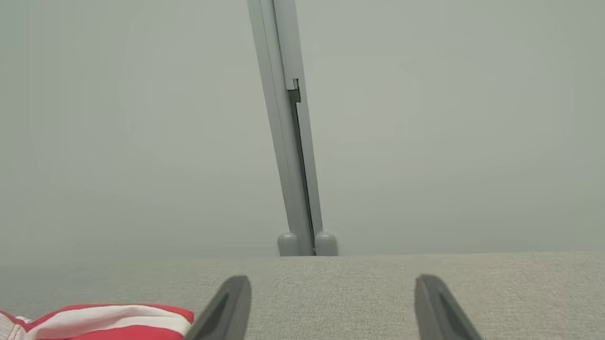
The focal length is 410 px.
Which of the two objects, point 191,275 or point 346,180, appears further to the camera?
point 346,180

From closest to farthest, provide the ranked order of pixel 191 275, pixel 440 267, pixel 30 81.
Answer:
1. pixel 440 267
2. pixel 191 275
3. pixel 30 81

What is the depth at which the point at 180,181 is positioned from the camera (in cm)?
77.2

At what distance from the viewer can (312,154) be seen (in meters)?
0.702

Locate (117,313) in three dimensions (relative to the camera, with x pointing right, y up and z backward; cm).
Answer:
(-12.3, -9.5, -26.2)

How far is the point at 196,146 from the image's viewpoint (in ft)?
2.441

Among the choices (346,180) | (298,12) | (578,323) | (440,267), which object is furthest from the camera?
(346,180)

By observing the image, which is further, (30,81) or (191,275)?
(30,81)

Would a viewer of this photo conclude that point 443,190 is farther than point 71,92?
No

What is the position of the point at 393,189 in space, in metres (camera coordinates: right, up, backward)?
(0.153, -0.032, -0.688)

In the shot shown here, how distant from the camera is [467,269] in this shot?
1.160ft

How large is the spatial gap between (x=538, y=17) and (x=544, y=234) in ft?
1.088

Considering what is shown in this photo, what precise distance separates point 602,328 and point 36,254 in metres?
1.026

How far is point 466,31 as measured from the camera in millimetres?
593

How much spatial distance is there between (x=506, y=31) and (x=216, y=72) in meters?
0.430

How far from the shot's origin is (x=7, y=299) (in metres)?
0.404

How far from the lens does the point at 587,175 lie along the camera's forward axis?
609 millimetres

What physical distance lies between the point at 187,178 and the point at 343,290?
1.638 feet

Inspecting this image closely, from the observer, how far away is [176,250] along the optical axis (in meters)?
0.828

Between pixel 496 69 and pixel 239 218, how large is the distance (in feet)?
1.613

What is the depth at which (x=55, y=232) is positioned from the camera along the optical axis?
34.36 inches

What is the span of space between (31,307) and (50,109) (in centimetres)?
49.7

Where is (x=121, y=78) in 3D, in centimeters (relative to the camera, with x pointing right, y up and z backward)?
(-30.0, 14.8, -73.1)
